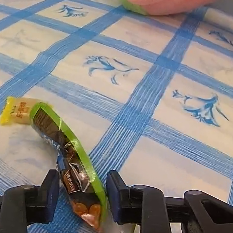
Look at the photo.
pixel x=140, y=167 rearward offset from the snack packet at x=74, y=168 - 6 cm
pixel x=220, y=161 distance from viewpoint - 21 cm
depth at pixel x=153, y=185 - 19 cm
